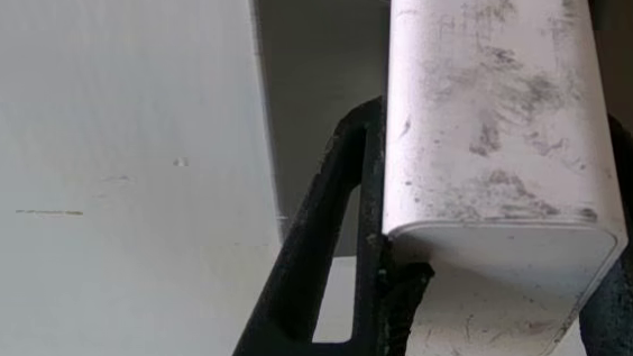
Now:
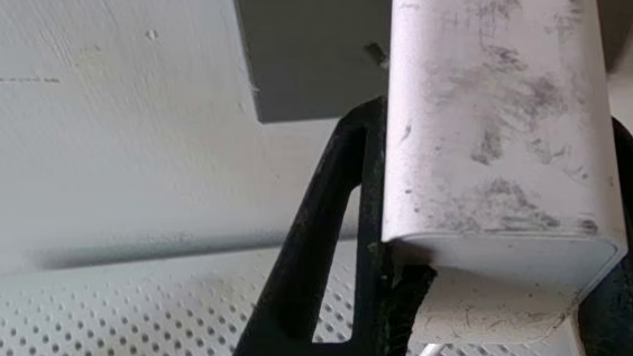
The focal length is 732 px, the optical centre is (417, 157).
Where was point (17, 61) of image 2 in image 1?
[41, 190]
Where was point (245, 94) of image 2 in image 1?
[271, 227]
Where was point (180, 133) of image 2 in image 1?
[200, 277]
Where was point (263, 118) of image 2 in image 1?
hidden
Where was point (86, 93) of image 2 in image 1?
[108, 229]
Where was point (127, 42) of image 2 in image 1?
[155, 170]
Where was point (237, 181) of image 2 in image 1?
hidden
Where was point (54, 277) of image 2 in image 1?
out of view
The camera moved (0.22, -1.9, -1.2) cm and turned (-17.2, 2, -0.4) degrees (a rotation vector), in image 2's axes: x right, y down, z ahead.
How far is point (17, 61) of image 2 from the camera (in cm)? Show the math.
Same point in image 1: (41, 190)
Lens distortion: small
With the camera's turn undone = (41, 190) rotated by (17.2, -2, 0.4) degrees = (-5, -38)
Disparity in y = -38 − 61 = -99 px
Pixels from centre = -38 − 157 = -195 px
Depth = (focal length × move down − pixels from centre × move ahead) ÷ disparity = (732 × (-1.9) − (-195) × (-1.2)) ÷ (-99) = (-1390.8 − 234) ÷ (-99) = -1624.8 ÷ (-99) = 16.4 cm
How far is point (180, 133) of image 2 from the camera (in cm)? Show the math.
Same point in image 1: (200, 277)
Lens distortion: small
With the camera's turn undone = (200, 277) rotated by (17.2, -2, 0.4) degrees = (172, 54)
Disparity in y = 54 − 133 = -79 px
Pixels from centre = 54 − 157 = -103 px
Depth = (focal length × move down − pixels from centre × move ahead) ÷ disparity = (732 × (-1.9) − (-103) × (-1.2)) ÷ (-79) = (-1390.8 − 123.6) ÷ (-79) = -1514.4 ÷ (-79) = 19.2 cm
